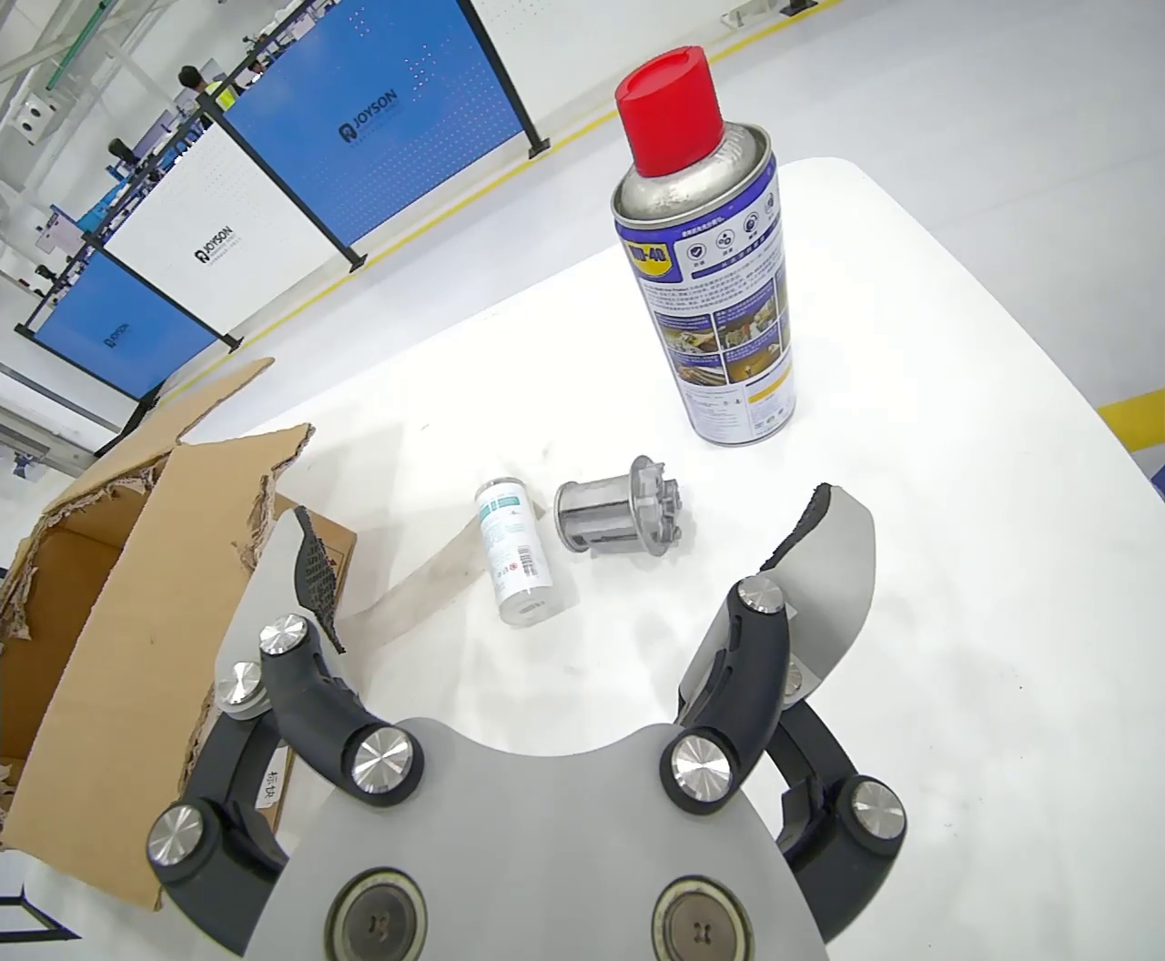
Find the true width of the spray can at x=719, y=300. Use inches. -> 2.6 inches
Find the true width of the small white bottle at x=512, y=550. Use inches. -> 1.5 inches
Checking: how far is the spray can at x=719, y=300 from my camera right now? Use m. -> 0.182 metres
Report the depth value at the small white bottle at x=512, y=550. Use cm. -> 27.6 centimetres
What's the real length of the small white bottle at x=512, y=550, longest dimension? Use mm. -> 101 millimetres
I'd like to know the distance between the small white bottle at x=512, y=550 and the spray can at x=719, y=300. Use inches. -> 7.1 inches
